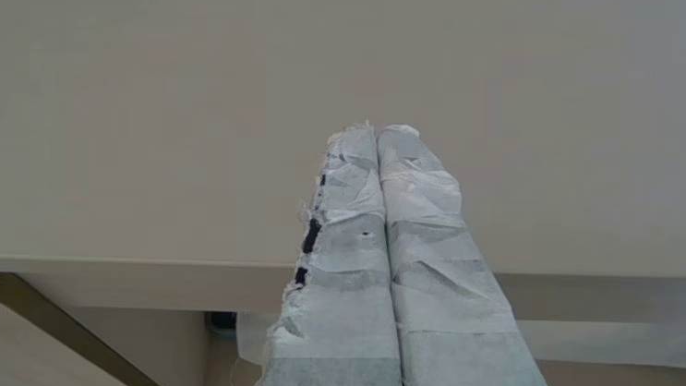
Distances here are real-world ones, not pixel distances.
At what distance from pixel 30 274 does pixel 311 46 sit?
0.530 feet

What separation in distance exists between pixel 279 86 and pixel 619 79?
6.24 inches

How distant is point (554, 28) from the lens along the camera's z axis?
0.296m

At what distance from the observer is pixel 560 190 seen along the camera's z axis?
0.251 meters

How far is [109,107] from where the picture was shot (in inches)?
10.59

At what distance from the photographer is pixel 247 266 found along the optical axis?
23.3 centimetres

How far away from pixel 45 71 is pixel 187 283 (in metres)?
0.127

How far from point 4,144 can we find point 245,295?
0.125m

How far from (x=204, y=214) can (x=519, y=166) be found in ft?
0.437

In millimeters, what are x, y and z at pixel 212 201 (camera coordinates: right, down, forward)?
(-54, 4, 246)

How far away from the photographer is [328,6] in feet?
0.994

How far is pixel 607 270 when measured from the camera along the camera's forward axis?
0.234m

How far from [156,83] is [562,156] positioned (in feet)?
0.608

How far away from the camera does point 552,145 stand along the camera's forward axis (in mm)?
262

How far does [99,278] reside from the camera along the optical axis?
0.246m

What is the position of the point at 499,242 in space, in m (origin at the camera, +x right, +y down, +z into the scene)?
(0.062, 0.019, 0.239)

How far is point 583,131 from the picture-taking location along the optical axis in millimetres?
266

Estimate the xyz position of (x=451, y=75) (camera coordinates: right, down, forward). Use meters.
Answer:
(0.051, -0.055, 0.281)
